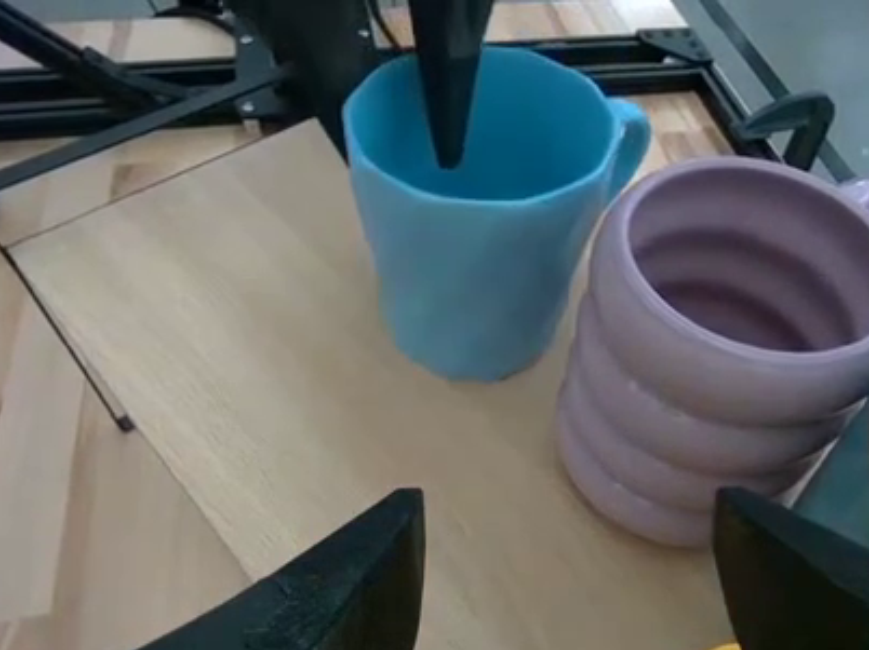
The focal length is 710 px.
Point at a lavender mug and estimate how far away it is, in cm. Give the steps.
Position in the image: (744, 309)
Endpoints: (692, 544), (777, 165)
Apparent size = sqrt((777 - 692)^2 + (544 - 165)^2) = 388 px
Physical size: about 12.2 cm
Depth = focal length * physical size / apparent size = 710 * 12.2 / 388 = 22.3 cm
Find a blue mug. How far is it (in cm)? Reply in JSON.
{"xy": [476, 227], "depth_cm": 21.1}
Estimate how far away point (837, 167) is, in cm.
208.1
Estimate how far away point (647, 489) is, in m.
0.22
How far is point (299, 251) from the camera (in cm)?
32.2
